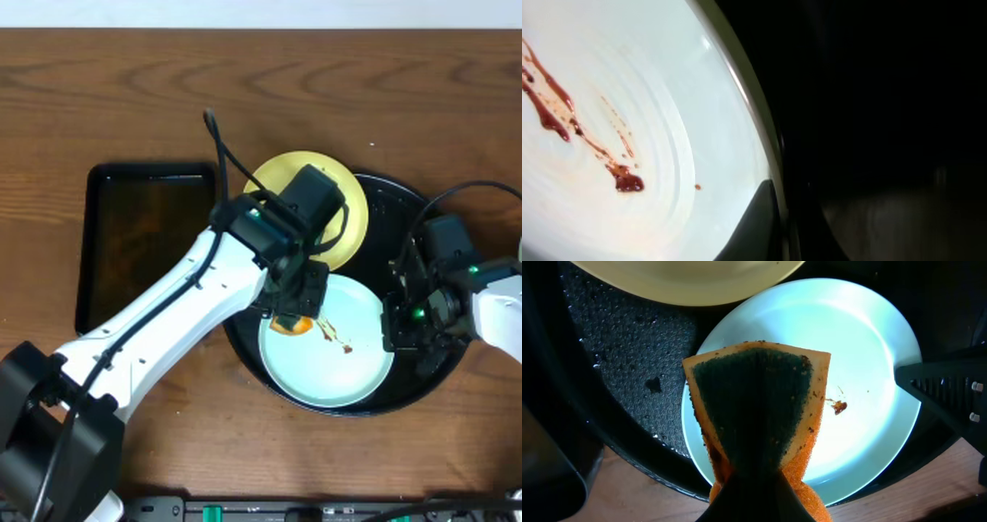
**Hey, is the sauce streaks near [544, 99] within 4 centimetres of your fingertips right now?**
No

